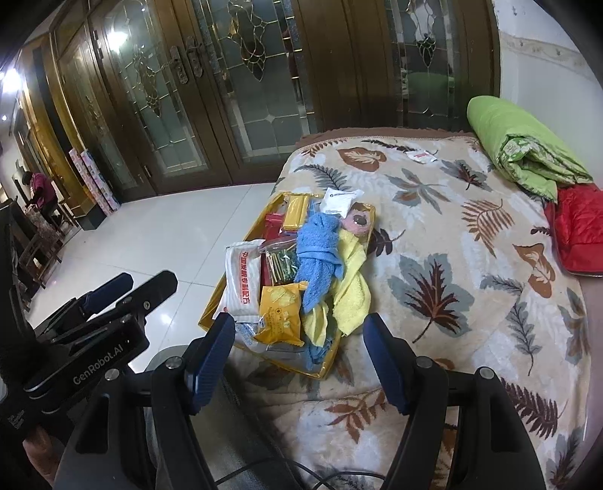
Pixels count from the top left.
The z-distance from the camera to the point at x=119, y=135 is 1.32 m.
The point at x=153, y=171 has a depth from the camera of 1.56 m.
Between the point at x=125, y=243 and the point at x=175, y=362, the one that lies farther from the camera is the point at x=125, y=243.
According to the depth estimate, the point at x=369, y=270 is 0.35 m from the camera.
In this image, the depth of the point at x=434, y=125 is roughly 0.91 m.
